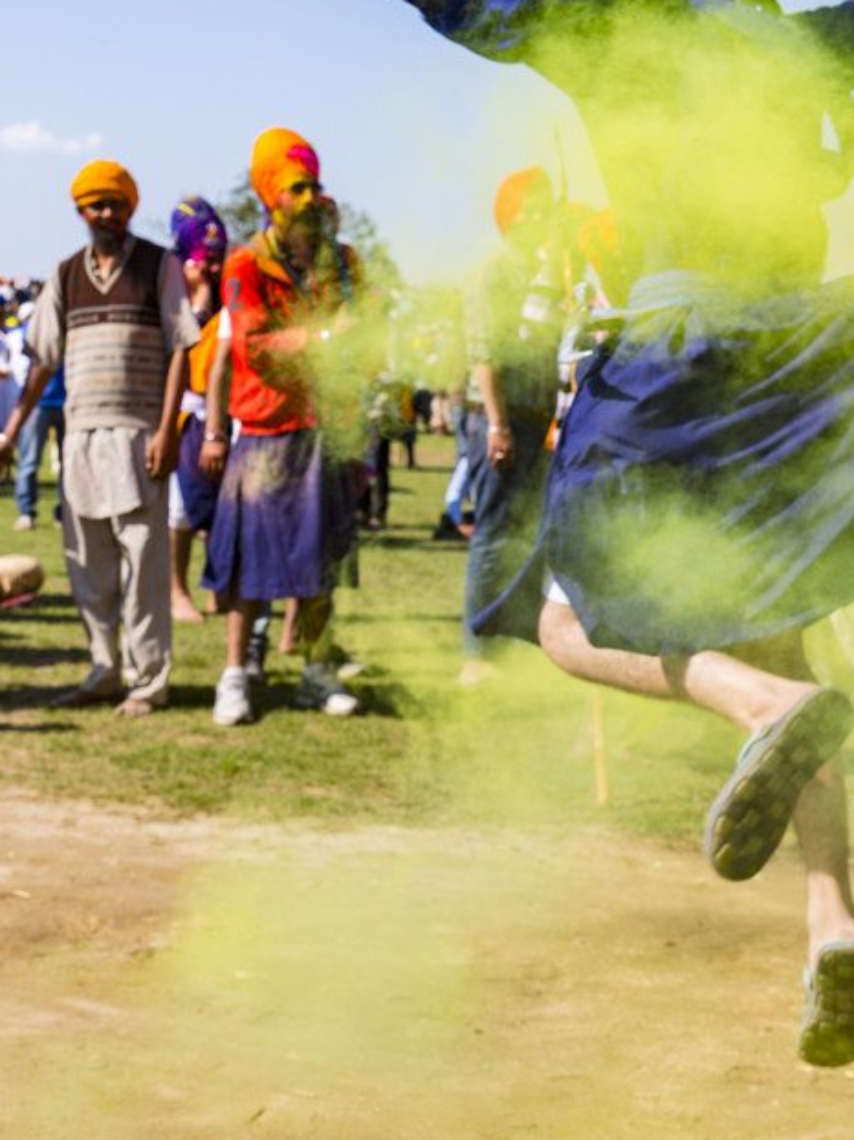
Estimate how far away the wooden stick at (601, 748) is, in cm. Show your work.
Opposite edges: (597, 689), (603, 808)
Real span ≈ 38.6 cm
Apparent span = √((603 - 597)² + (808 - 689)²) = 119 px
Focal length ≈ 1990 px
Depth = focal length · real span / apparent span = 1990 · 38.6 / 119 = 645.5 cm
